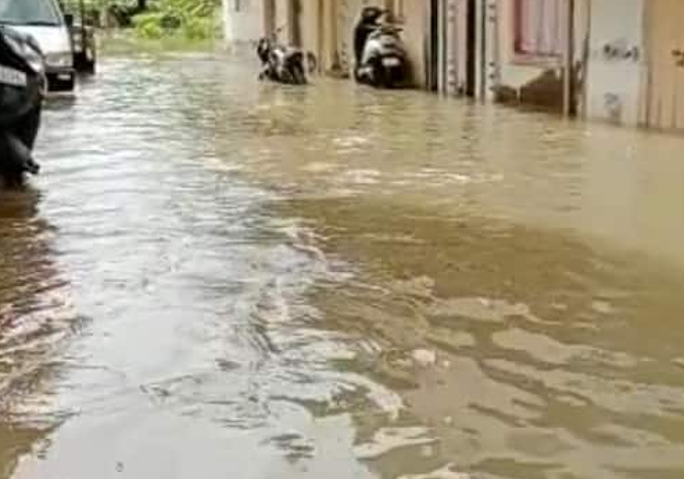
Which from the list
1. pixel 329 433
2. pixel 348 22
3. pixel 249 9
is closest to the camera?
pixel 329 433

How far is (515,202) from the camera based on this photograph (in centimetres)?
810

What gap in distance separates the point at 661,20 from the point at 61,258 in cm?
857

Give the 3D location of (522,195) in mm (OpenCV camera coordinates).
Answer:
(1252, -309, 8410)

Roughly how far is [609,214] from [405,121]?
21.7 feet

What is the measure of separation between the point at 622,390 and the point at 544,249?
2.43 meters

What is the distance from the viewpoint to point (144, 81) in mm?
19841

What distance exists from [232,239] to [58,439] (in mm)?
3192

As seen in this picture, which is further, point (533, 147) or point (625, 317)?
point (533, 147)

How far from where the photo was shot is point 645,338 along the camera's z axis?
4780mm

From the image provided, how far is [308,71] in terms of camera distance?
2319 cm

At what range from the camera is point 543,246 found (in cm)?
661

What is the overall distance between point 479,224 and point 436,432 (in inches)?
141

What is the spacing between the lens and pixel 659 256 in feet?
20.6

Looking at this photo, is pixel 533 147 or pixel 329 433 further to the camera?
pixel 533 147

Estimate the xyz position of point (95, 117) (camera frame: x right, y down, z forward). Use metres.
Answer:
(-2.79, -1.38, 13.98)

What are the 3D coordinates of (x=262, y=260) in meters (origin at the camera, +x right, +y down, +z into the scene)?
(-0.41, 0.11, 6.37)

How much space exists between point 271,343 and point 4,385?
1025mm

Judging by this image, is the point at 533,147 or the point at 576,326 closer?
the point at 576,326

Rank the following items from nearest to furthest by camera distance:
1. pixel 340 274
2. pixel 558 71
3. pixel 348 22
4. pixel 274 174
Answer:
pixel 340 274 < pixel 274 174 < pixel 558 71 < pixel 348 22

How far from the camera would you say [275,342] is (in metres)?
4.85

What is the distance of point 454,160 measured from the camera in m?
10.4

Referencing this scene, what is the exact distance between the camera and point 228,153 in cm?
1092
